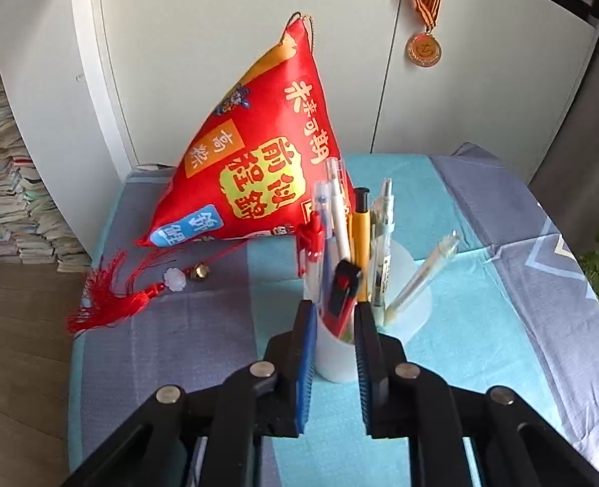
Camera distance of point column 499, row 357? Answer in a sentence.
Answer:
The z-distance from the camera to point column 499, row 357 is 22.2 centimeters.
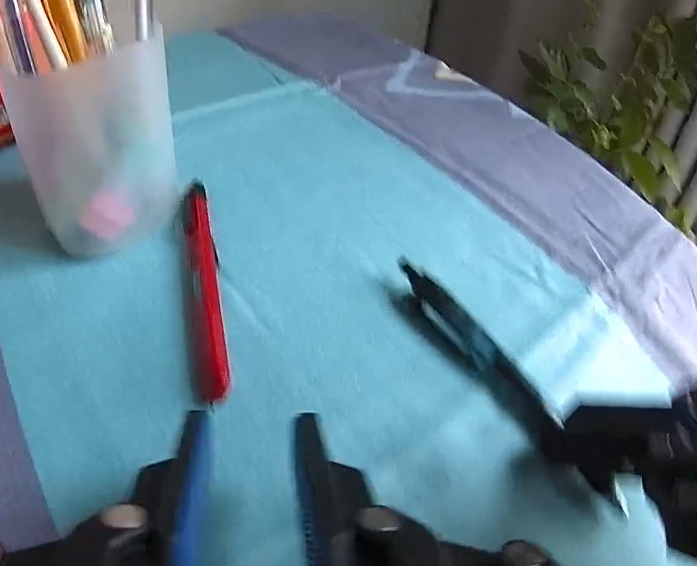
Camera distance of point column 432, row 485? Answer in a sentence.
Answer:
The z-distance from the camera to point column 432, row 485 is 14.7 centimeters.
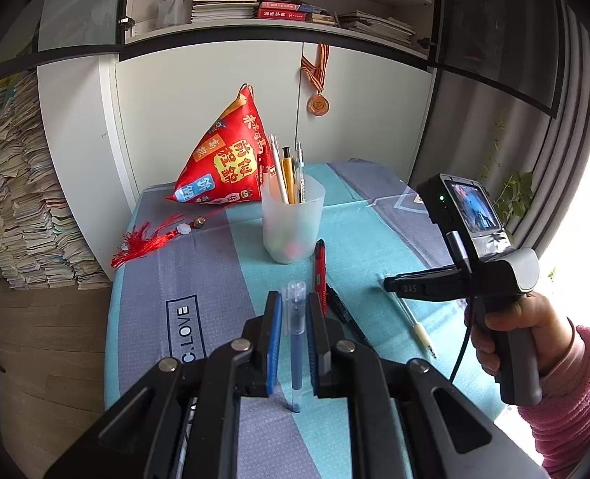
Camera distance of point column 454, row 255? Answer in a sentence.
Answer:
The z-distance from the camera to point column 454, row 255 is 14.4 centimeters.
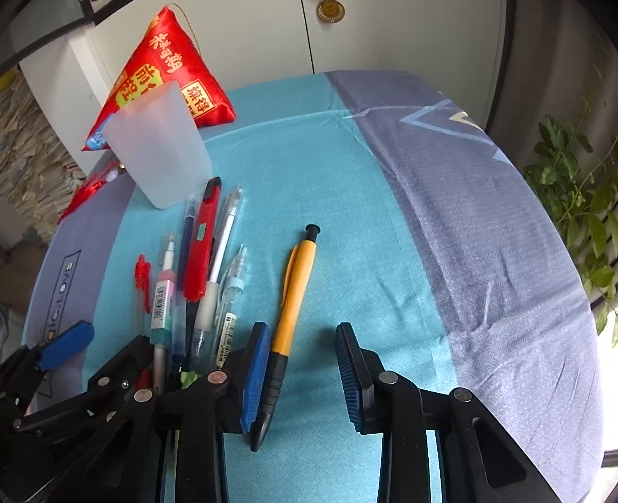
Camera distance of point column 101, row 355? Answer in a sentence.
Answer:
The z-distance from the camera to point column 101, row 355 is 12.8 centimeters.
